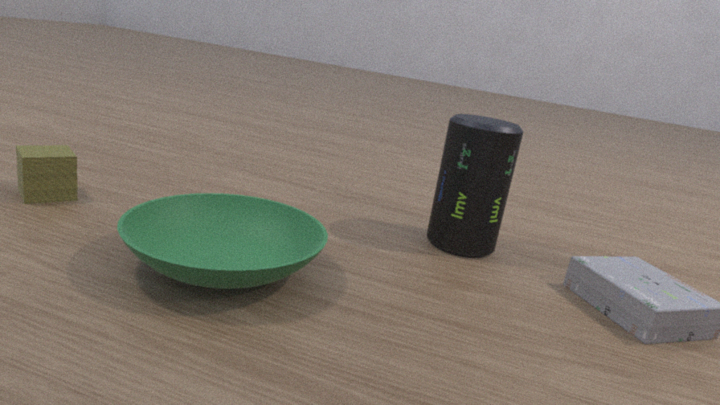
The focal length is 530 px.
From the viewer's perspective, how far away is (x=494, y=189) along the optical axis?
18.06 inches

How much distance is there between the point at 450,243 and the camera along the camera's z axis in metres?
0.477

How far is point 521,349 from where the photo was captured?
0.343 meters

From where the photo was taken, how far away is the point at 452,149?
46.4 cm

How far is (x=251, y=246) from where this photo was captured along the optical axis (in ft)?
1.394

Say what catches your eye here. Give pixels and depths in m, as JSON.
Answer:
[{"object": "block", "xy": [47, 173], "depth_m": 0.451}, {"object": "box", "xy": [644, 299], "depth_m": 0.380}, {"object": "bowl", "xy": [222, 239], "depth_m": 0.429}, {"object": "can", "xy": [473, 185], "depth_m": 0.456}]

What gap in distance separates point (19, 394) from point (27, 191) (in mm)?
260

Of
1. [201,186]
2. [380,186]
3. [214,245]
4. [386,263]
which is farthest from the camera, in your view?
[380,186]

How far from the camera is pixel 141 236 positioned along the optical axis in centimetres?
38.0

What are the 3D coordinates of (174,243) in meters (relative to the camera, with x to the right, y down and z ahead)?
(-0.142, 0.031, 0.404)

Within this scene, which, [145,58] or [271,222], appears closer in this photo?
[271,222]

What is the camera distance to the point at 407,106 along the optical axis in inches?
60.22

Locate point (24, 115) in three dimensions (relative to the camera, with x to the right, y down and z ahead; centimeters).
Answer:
(-47.7, -12.4, 74.7)

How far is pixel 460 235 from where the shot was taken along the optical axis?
472 millimetres

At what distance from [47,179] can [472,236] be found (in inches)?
14.72

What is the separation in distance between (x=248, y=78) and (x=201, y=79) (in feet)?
0.701

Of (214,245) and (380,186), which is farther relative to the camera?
(380,186)

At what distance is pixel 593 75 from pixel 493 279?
233.8 centimetres
